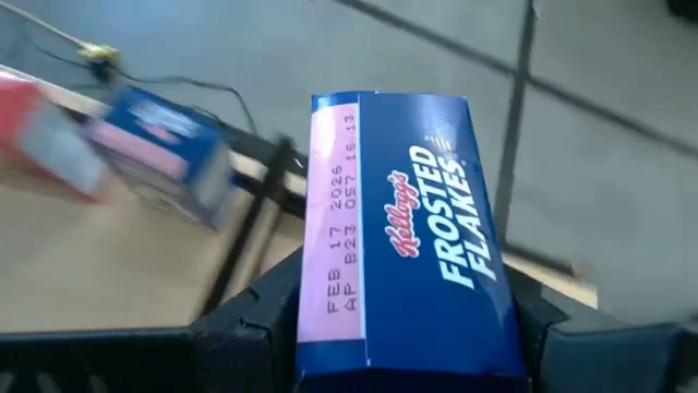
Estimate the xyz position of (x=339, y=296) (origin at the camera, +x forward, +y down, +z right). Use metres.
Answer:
(0.068, 0.019, -0.003)

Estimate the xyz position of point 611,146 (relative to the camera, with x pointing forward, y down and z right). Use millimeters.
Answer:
(1705, -243, 1250)

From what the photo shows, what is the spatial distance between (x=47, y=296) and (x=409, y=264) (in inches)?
12.91

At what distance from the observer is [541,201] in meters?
1.498

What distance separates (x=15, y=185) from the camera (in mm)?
294

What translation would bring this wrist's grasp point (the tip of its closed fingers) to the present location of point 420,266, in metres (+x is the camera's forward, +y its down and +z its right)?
(-0.038, -0.004, 0.003)

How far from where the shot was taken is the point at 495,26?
1.816 m

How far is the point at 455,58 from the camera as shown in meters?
1.677

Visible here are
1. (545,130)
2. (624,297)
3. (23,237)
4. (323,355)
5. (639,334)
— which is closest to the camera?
(639,334)

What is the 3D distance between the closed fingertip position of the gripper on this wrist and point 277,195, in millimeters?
249

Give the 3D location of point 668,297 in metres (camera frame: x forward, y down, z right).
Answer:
(1.480, 0.426, 1.326)

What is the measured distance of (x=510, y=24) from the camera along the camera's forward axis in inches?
72.68

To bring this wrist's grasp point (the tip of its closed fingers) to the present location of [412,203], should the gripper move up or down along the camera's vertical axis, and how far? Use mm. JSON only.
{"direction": "up", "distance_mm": 17}

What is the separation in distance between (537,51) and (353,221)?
6.966 ft

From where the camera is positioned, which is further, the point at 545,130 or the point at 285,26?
the point at 545,130

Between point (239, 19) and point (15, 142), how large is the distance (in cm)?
149.9

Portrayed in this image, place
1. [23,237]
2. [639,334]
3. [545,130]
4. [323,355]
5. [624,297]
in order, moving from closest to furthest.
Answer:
[639,334] → [323,355] → [23,237] → [624,297] → [545,130]

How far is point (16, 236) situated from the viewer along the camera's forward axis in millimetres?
282

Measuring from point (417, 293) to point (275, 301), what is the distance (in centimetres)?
2.7

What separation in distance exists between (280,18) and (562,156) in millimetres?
1408

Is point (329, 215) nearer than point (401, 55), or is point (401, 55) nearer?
point (329, 215)

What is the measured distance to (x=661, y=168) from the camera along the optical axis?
1730 mm

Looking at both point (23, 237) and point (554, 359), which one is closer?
point (554, 359)

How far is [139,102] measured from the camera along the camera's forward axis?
0.700 ft

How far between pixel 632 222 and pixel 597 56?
952 mm

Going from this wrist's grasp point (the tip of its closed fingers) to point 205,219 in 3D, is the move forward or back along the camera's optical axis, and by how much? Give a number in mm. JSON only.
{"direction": "forward", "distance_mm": 176}

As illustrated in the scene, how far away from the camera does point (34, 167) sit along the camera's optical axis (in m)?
0.233
